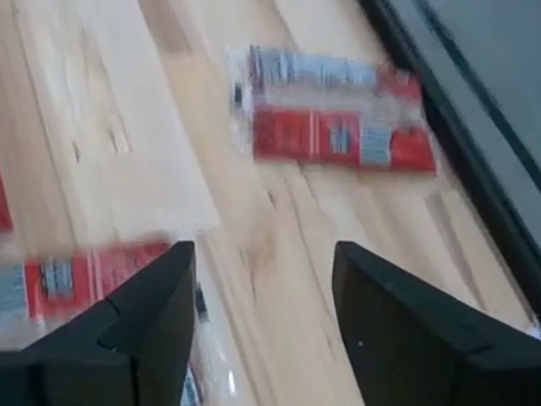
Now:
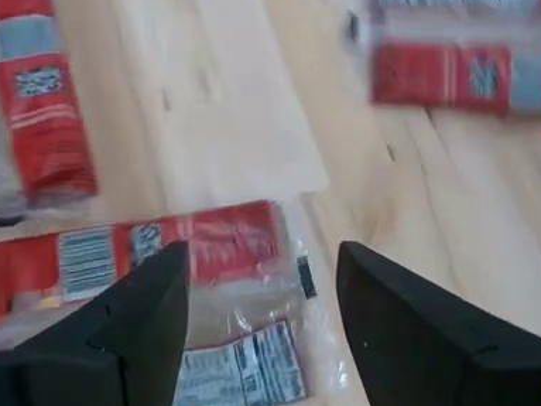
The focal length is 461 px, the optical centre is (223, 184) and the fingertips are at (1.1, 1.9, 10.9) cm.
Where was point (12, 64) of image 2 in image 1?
out of view
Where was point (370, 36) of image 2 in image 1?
[252, 103]
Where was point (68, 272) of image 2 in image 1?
out of view
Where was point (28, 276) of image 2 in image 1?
out of view
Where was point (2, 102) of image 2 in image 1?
out of view
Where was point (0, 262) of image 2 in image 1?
out of view
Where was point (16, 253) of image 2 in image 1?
out of view
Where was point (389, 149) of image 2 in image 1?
[269, 194]
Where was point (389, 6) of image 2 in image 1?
[266, 79]
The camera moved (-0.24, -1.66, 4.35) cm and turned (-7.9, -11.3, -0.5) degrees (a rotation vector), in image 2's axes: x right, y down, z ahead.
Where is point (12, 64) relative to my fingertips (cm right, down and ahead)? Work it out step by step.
Same point in image 1: out of view, so can't triangulate
Depth: about 25.7 cm
Right of the camera: about -11.9 cm
Down from the camera: about -6.8 cm
Offset = (right, down, depth) - fingertips = (-11.9, -6.8, 25.7) - (1.1, 1.9, 10.9) = (-13.0, -8.7, 14.8) cm
Is that point where the fingertips would close? no
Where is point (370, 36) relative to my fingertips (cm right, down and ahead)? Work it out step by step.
Same point in image 1: (252, 103)
Lens distortion: small, but the point shifts too little to triangulate reliably
Depth: about 29.7 cm
Right of the camera = (x - centre x) * depth / focal length = (370 - 223) * 29.7 / 461 = 9.5 cm
Down from the camera = (y - centre y) * depth / focal length = (36 - 184) * 29.7 / 461 = -9.5 cm
Offset = (right, down, depth) - fingertips = (9.5, -9.5, 29.7) - (1.1, 1.9, 10.9) = (8.4, -11.4, 18.8) cm
Is that point where the fingertips would close? no
